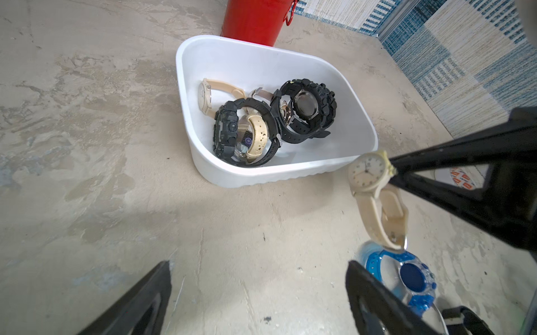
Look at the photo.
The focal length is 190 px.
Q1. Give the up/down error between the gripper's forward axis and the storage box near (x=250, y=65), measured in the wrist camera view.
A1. Moving 83 mm up aligns it.

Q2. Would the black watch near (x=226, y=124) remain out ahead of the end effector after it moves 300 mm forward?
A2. nope

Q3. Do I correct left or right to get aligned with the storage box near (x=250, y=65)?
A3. Left, that's it.

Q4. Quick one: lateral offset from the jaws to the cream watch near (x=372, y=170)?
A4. About 88 mm to the right.

